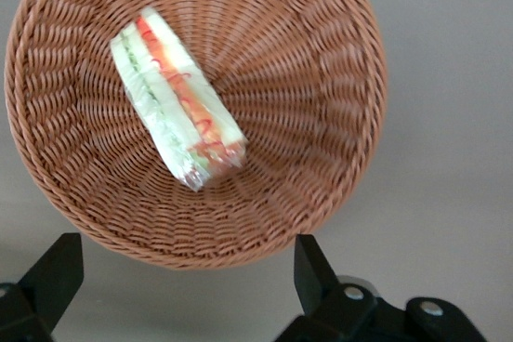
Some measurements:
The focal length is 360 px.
(1) For my lab report, what is the width of the sandwich? Roughly is fine.
Solution: 2 inches, roughly.
(2) What is the true 3D distance from the sandwich at (176, 100) to the reddish-brown wicker basket at (309, 36)? Roughly is fine.
Solution: I get 5 inches.
(3) If you measured from the camera, would the reddish-brown wicker basket or the sandwich be closer?
Solution: The sandwich is the nearer one.
